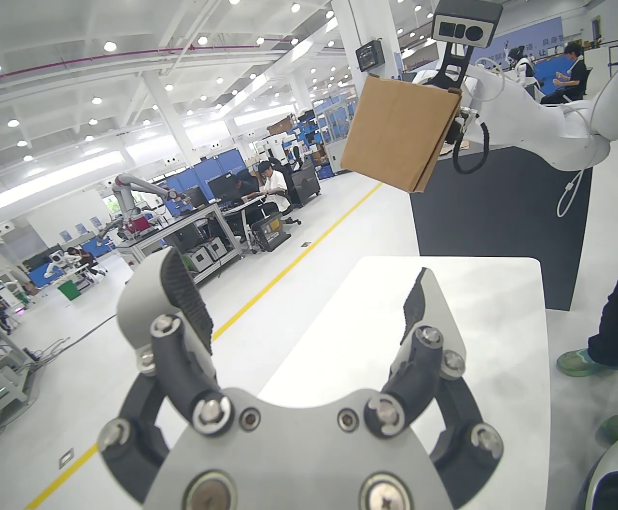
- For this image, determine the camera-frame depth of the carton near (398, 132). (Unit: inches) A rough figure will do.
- about 8 in
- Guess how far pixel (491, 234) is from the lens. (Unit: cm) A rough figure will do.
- about 113 cm
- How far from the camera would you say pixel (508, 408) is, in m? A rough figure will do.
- about 0.39 m
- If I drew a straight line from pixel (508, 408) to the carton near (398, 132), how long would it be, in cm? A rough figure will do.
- about 53 cm
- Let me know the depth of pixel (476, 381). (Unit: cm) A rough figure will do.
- about 45 cm
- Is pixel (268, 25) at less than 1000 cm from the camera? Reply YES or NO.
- YES
